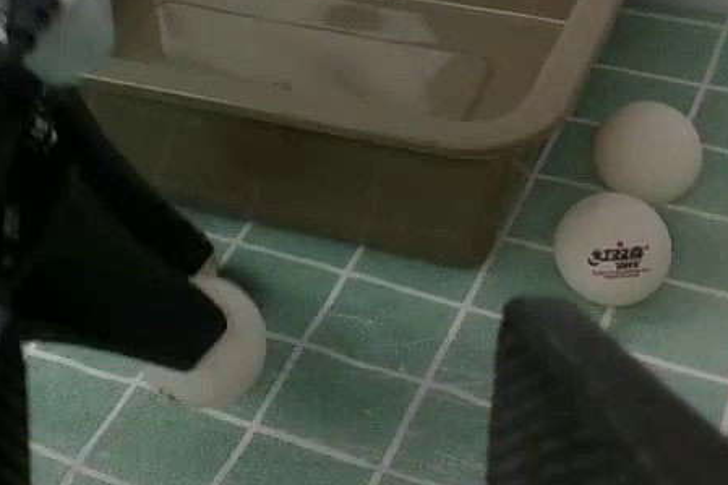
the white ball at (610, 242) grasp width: 0.04 meters.
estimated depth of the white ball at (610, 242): 0.51 meters.
